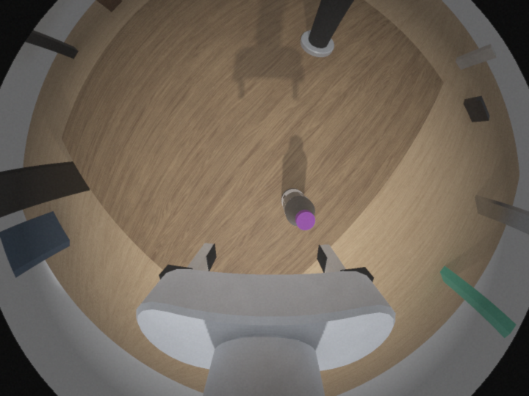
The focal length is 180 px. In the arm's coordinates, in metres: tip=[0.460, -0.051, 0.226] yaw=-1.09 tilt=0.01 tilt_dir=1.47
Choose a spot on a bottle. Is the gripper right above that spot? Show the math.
Bottle: pixel (297, 207)
Going straight down, the gripper lands at: (268, 196)
Gap right in the image ≈ 0.049 m
Gap up in the image ≈ 0.008 m (as if seen from straight overhead; perspective puts the point's pixel below the landing spot)
Image right, in the arm's axes = (cos(yaw), sin(yaw)) = (cos(-1.09), sin(-1.09)) = (0.462, -0.887)
Image up, in the arm's axes = (-sin(yaw), cos(yaw)) = (0.887, 0.462)
Move = gap right * image right + gap up * image up = 0.049 * (0.462, -0.887) + 0.008 * (0.887, 0.462) = (0.030, -0.040) m
Target = tip + move = (0.460, -0.051) + (0.030, -0.040) = (0.490, -0.091) m
Distance to move = sqrt(0.030^2 + (-0.040)^2) = 0.050 m
Lined up (within 0.02 m)? 0.050 >= 0.02, so no
